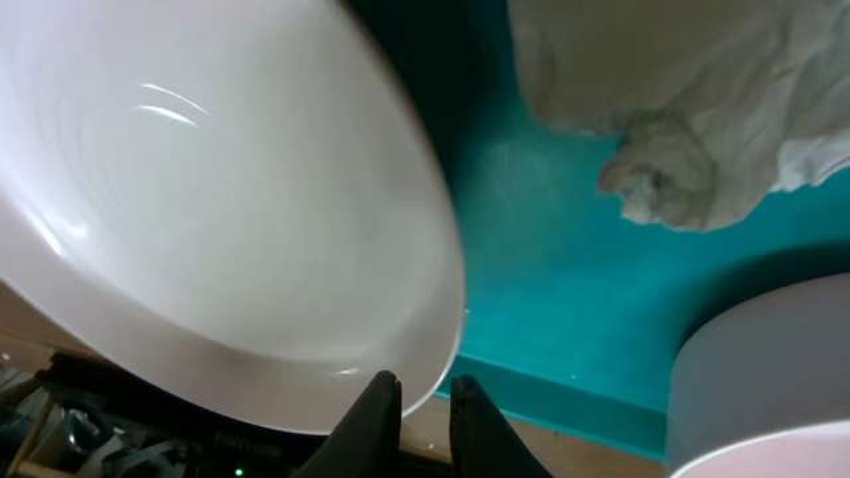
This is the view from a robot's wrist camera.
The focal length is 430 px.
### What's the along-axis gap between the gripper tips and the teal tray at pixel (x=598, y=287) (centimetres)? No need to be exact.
5

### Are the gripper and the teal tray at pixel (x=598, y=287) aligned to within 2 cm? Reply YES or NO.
NO

